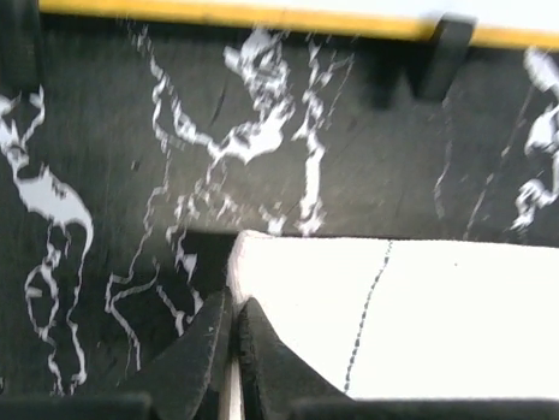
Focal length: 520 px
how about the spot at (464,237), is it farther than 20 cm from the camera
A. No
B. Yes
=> B. Yes
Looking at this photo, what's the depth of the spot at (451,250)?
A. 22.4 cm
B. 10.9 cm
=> A. 22.4 cm
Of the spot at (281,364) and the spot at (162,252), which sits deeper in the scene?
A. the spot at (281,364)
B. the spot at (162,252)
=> B. the spot at (162,252)
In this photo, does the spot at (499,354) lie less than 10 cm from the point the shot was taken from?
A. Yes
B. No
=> B. No
